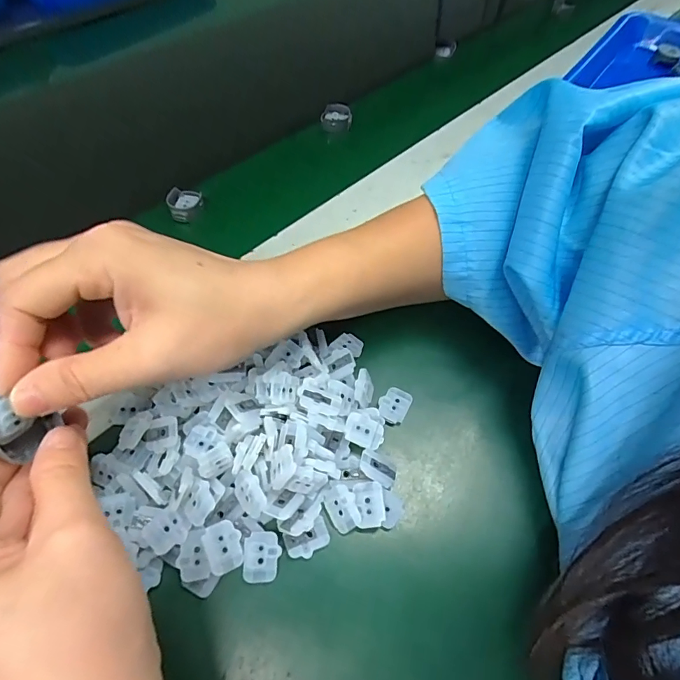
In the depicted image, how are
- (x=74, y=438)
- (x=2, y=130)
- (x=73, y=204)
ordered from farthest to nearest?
(x=73, y=204)
(x=2, y=130)
(x=74, y=438)

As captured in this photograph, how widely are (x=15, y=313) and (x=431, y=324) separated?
0.22 m

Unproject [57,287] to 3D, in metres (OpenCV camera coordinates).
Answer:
(-0.105, -0.020, 0.163)

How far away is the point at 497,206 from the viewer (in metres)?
0.24

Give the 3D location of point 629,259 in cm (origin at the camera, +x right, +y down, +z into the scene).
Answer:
(13.1, -3.6, 19.7)

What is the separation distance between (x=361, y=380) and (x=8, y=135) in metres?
0.84

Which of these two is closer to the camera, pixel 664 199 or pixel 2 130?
pixel 664 199

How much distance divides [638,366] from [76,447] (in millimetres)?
245

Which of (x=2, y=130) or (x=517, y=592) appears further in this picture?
(x=2, y=130)

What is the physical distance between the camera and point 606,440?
200 millimetres

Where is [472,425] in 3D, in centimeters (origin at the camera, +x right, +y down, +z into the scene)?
(8.4, 5.5, 27.9)

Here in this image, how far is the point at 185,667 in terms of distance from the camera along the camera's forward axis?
0.648 ft

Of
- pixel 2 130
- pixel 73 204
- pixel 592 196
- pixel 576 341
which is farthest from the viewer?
pixel 73 204

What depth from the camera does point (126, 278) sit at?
16.8 cm

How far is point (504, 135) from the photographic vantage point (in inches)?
10.76

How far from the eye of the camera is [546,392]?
22.8 centimetres

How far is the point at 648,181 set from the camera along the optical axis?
0.20 meters

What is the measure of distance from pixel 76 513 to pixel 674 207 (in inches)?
10.52

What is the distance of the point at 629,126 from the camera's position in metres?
0.22

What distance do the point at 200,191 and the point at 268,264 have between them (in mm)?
190

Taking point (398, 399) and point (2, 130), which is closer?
point (398, 399)

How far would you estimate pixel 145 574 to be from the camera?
0.20 meters

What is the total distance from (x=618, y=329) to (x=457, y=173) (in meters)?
0.12
